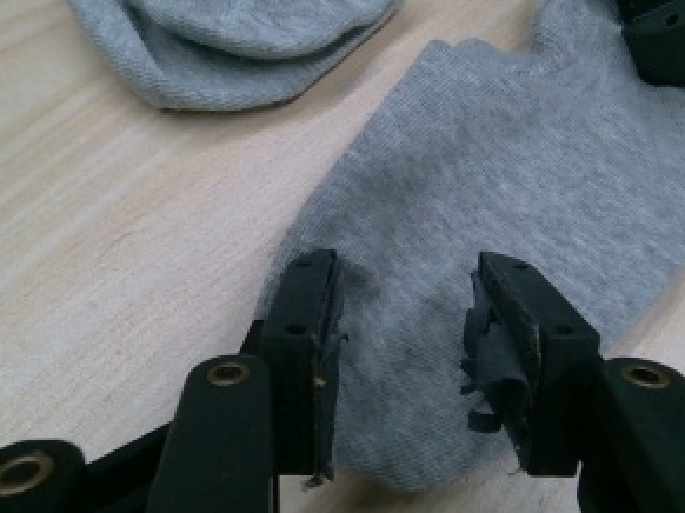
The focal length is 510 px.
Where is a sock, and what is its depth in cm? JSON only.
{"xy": [528, 158], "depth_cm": 12.5}
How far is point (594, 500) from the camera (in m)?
0.066
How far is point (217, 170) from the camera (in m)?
0.131
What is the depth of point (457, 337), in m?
0.103
